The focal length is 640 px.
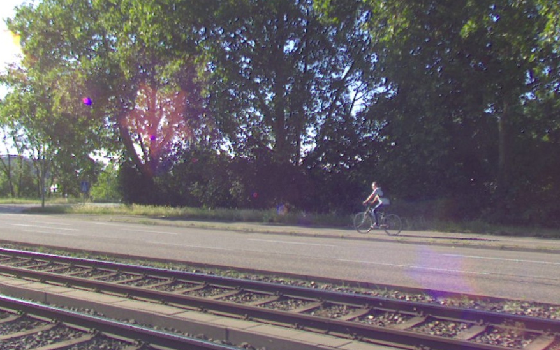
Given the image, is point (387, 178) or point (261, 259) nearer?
point (261, 259)

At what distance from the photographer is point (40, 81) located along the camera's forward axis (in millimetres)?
37089

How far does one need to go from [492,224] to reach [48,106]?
79.7 ft

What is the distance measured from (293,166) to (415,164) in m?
8.75

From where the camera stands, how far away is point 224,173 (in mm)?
35686

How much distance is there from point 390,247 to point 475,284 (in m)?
8.47

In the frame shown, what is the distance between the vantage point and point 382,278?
10.8 meters

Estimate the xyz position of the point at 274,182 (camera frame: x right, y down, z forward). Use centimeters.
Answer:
(-35, 34, 3270)

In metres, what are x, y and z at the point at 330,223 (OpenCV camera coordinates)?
(1.90, 1.83, 25.19)

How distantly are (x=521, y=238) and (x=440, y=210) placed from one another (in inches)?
214

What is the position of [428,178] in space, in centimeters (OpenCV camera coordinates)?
(608, 16, 2700)

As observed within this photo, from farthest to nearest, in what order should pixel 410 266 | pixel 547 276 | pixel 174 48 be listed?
1. pixel 174 48
2. pixel 410 266
3. pixel 547 276

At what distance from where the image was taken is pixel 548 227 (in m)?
23.7

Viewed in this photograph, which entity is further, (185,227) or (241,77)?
(241,77)

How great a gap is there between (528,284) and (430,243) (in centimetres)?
905

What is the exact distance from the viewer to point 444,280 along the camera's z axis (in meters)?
10.5

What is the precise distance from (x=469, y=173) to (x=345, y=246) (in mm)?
10731

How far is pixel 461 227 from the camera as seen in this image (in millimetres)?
25391

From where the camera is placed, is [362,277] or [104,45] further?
[104,45]

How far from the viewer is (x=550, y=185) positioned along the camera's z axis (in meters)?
24.3

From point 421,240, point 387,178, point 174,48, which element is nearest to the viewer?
point 421,240

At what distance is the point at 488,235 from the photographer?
21.7 m

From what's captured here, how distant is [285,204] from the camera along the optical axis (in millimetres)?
31960
